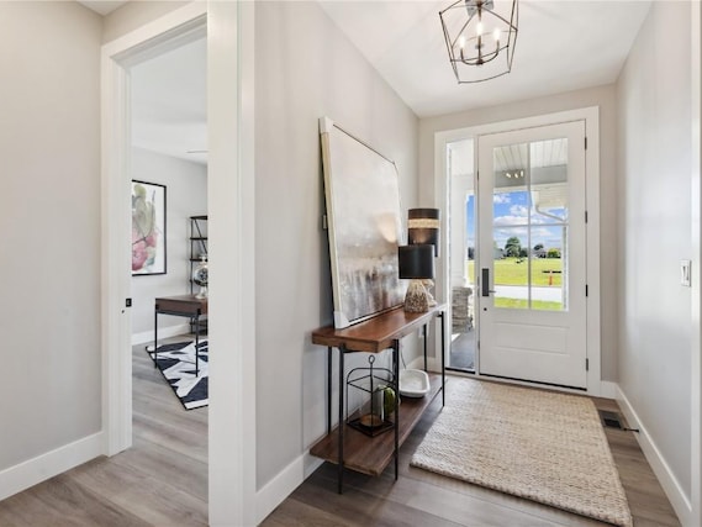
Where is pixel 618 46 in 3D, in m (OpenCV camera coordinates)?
(1.88, -1.53, 2.61)

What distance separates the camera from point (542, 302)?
337 centimetres

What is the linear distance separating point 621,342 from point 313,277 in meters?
2.64

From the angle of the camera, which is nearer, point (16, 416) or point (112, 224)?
point (16, 416)

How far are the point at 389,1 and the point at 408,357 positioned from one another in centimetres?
283

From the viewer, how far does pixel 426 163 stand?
386 centimetres

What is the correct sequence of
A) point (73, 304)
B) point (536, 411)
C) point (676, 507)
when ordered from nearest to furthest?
point (676, 507) → point (73, 304) → point (536, 411)

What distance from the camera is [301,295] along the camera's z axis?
6.38 ft

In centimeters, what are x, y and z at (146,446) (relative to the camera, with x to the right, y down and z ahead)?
(-129, 115, 227)

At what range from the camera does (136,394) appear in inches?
123

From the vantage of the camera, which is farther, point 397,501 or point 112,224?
point 112,224

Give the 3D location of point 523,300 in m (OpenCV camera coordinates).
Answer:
(1.60, 0.34, 3.42)

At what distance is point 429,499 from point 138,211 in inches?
193

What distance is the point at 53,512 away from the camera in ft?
5.46

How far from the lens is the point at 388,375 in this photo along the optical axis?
9.37ft

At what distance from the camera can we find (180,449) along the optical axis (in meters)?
2.24

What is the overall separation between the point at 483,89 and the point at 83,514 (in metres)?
3.93

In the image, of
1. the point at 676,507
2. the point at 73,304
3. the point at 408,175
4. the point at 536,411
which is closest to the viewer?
the point at 676,507

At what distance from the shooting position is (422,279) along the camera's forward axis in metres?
2.59

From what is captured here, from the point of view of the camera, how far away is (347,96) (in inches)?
96.1

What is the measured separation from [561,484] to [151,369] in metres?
3.71

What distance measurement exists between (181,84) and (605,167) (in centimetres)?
374

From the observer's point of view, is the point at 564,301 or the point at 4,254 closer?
the point at 4,254
